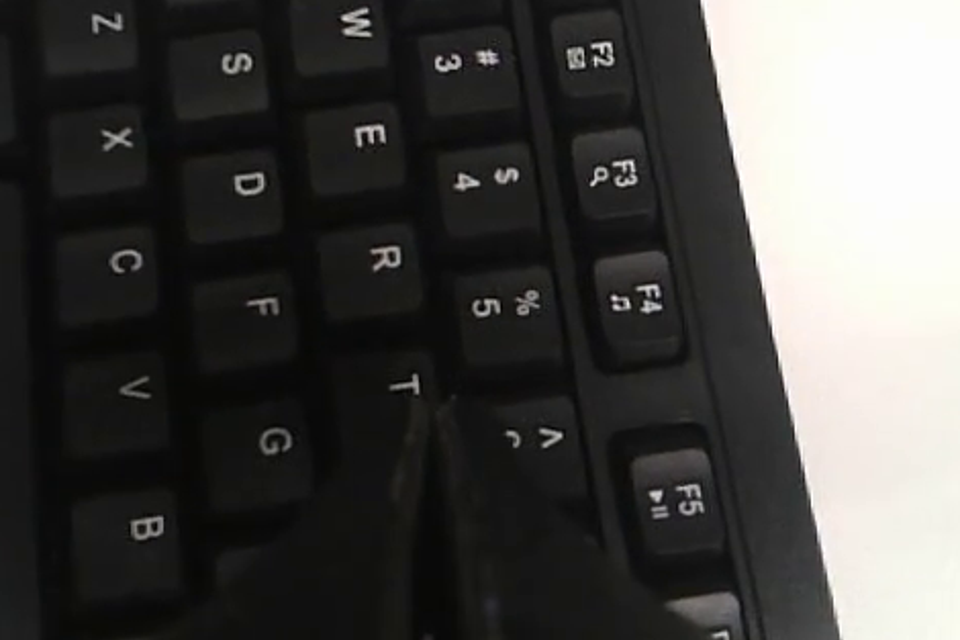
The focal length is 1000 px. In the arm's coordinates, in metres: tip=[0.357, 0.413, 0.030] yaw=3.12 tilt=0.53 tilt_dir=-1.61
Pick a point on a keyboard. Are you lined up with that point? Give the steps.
Keyboard: at (240, 119)
Where the gripper would land: (423, 511)
Gap right in the picture ≈ -0.028 m
Gap up in the picture ≈ 0.056 m
Picture right, in the arm's axes = (cos(yaw), sin(yaw)) = (cos(3.12), sin(3.12)) = (-1.000, 0.022)
Picture up, in the arm's axes = (-sin(yaw), cos(yaw)) = (-0.022, -1.000)
Move = gap right × picture right + gap up × picture up = -0.028 × (-1.000, 0.022) + 0.056 × (-0.022, -1.000) = (0.027, -0.057) m
Target = tip + move = (0.357, 0.413) + (0.027, -0.057) = (0.384, 0.356) m
Distance to move = √(0.027² + (-0.057)²) = 0.063 m
Lined up (within 0.02 m)? 0.063 ≥ 0.02, so no
